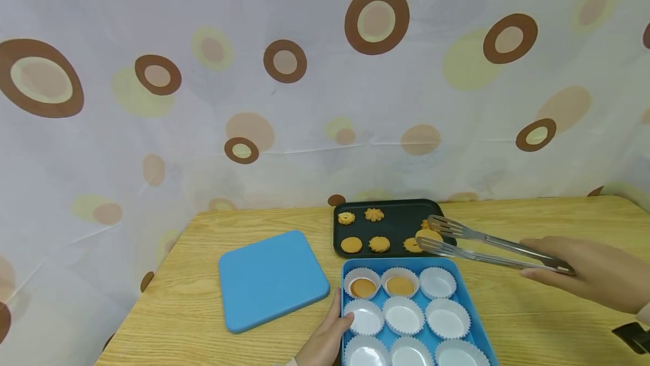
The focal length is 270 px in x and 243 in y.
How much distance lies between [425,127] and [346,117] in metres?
0.154

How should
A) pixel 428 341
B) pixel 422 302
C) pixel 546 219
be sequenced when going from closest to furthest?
1. pixel 428 341
2. pixel 422 302
3. pixel 546 219

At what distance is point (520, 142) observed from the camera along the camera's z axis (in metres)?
0.524

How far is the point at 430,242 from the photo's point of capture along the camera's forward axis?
1.357 feet

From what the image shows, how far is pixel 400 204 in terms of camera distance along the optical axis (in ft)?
2.098

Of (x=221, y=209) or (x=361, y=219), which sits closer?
(x=361, y=219)

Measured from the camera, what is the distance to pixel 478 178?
591mm

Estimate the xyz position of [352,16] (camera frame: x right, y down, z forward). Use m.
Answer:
(0.041, -0.281, 0.411)

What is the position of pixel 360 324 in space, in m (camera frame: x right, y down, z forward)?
(0.052, 0.233, 0.406)

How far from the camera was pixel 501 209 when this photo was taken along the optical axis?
60.3 cm

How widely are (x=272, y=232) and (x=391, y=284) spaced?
28.7 cm

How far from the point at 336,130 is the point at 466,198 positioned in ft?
1.157

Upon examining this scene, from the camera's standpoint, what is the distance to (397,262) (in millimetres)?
478

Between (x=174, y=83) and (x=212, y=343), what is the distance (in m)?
0.496

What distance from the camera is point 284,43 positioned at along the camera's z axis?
0.441m

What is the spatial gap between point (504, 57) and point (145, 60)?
59.7cm

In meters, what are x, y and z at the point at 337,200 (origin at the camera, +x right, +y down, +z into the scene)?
(0.029, 0.047, 0.660)

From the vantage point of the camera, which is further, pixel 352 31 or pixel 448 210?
pixel 448 210

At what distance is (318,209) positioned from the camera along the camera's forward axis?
2.191ft

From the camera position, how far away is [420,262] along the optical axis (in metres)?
0.479

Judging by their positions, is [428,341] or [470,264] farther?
[470,264]

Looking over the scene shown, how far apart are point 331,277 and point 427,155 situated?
332mm

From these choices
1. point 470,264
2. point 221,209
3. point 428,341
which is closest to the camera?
point 428,341
